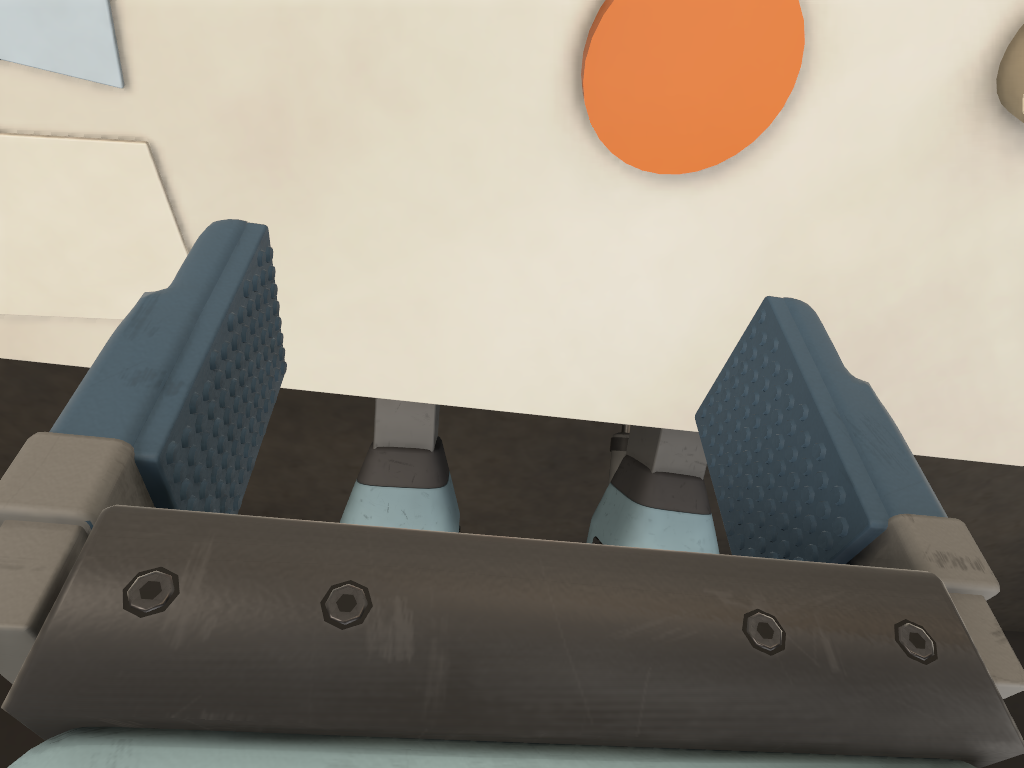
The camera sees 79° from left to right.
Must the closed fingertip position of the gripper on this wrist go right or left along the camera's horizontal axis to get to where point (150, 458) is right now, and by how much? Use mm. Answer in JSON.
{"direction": "left", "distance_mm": 44}

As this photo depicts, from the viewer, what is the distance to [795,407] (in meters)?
0.109

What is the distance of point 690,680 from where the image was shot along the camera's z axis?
0.061 meters

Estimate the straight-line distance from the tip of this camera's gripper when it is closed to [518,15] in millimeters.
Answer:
184

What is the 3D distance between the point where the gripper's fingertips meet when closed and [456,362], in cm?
26.7

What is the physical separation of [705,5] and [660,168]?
0.068 meters

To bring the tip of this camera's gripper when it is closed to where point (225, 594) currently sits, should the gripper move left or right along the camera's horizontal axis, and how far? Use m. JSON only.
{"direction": "left", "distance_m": 0.027}

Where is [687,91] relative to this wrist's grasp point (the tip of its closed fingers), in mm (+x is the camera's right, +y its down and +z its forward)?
(74, -114, 135)

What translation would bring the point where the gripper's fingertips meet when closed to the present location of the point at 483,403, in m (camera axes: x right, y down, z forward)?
(-0.020, 0.024, 0.294)

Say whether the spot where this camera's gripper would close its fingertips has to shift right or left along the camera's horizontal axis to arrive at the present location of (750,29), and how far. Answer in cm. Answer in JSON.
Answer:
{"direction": "right", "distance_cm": 9.5}

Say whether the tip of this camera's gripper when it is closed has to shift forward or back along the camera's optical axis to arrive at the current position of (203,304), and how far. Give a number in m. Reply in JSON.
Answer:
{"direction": "back", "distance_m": 0.037}

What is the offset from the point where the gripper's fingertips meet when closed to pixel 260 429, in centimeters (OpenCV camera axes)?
(-4.9, 1.9, -1.0)

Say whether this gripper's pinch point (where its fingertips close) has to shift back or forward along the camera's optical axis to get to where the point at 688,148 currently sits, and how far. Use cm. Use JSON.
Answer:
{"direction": "forward", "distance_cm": 15.3}

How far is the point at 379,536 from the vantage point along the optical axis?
6.6 cm

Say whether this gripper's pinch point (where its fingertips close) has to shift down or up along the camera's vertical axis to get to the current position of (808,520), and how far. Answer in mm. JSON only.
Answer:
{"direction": "down", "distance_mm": 33}

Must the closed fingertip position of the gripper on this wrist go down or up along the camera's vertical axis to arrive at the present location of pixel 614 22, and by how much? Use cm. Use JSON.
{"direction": "up", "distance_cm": 13.2}

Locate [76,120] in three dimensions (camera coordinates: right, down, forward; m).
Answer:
(-0.196, -0.119, 0.282)

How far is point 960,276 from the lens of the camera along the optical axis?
351 mm

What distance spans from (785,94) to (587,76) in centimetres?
8.6

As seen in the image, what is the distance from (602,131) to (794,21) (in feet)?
0.274
